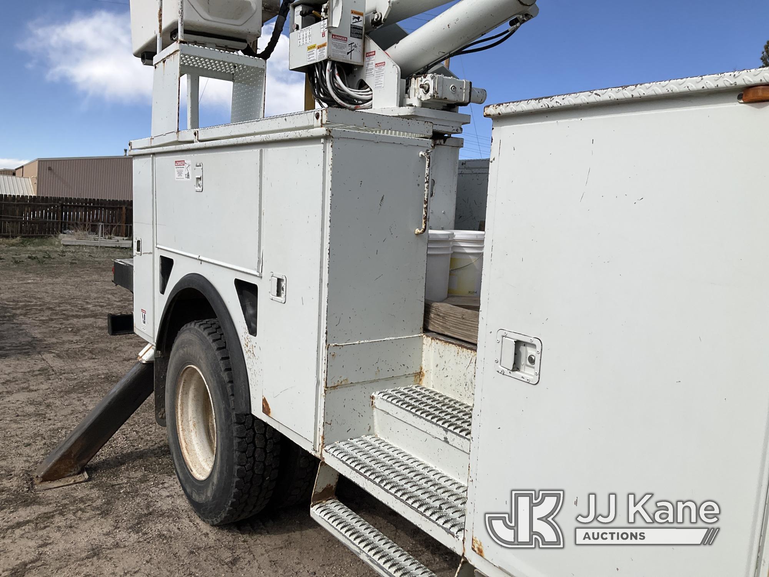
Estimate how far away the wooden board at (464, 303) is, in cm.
288.5
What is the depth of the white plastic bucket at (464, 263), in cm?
291.8
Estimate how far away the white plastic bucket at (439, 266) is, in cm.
279.3
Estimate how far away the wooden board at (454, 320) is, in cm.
253.5
